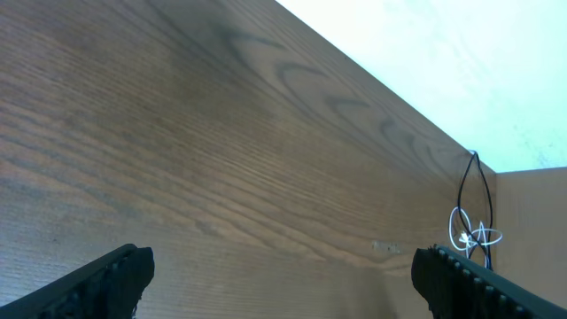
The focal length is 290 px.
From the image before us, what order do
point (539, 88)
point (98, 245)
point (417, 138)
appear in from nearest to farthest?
point (98, 245), point (539, 88), point (417, 138)

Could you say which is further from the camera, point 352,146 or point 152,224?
point 352,146

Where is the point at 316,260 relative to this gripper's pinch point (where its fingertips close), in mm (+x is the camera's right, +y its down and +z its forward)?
(46, 112, 324)

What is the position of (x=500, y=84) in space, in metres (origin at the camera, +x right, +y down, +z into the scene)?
(0.379, -0.133, 0.504)

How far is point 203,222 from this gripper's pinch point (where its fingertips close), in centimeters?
25.4

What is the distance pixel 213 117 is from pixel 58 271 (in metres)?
0.213

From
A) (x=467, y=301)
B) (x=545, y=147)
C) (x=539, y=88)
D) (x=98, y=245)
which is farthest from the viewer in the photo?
(x=545, y=147)

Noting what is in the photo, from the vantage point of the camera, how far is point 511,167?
812mm

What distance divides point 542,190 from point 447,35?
24.19 inches

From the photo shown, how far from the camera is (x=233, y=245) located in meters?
0.347

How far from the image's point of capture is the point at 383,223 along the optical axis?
1.703ft

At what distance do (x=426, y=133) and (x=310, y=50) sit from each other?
35.3 centimetres

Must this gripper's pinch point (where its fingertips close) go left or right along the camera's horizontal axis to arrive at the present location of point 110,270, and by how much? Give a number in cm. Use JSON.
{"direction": "left", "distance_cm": 4.7}

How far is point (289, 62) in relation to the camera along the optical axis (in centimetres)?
43.4

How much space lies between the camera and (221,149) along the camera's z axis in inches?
13.89

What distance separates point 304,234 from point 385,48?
13.10 inches

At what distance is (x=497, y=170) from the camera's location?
2.795ft

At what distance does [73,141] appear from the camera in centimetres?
26.7

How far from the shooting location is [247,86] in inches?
15.21

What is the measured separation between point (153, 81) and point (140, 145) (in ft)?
0.242

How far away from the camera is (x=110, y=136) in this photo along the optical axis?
0.934 feet

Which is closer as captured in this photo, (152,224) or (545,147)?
(152,224)

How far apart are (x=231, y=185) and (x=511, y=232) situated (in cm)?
82.8

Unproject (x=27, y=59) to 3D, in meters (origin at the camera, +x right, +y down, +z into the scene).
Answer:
(-0.230, -0.089, 0.254)

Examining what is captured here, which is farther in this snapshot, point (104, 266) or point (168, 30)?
point (168, 30)

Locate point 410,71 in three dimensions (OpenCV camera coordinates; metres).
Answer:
(0.228, -0.162, 0.523)

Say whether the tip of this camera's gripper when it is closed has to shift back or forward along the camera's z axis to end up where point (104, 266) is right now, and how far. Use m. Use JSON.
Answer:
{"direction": "back", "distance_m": 0.018}
